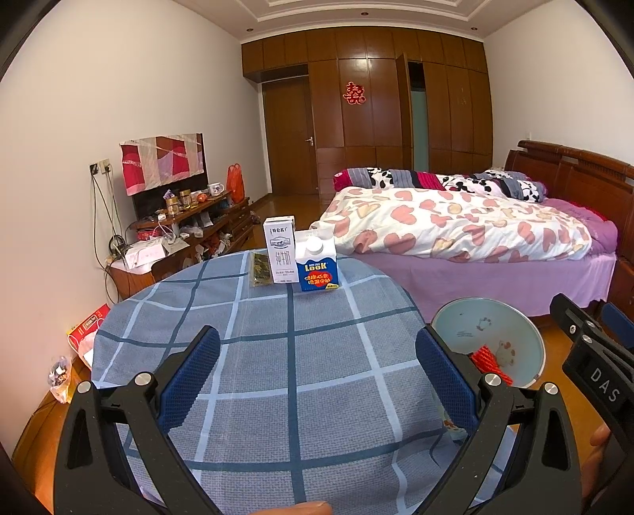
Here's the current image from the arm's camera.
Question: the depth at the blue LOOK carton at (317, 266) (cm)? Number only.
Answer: 43.9

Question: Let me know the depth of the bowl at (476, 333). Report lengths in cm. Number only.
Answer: 41.1

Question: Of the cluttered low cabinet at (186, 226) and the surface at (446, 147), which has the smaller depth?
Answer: cluttered low cabinet at (186, 226)

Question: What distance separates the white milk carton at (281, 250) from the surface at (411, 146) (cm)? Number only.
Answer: 299.8

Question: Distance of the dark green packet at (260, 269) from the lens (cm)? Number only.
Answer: 52.0

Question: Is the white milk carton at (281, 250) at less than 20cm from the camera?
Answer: No

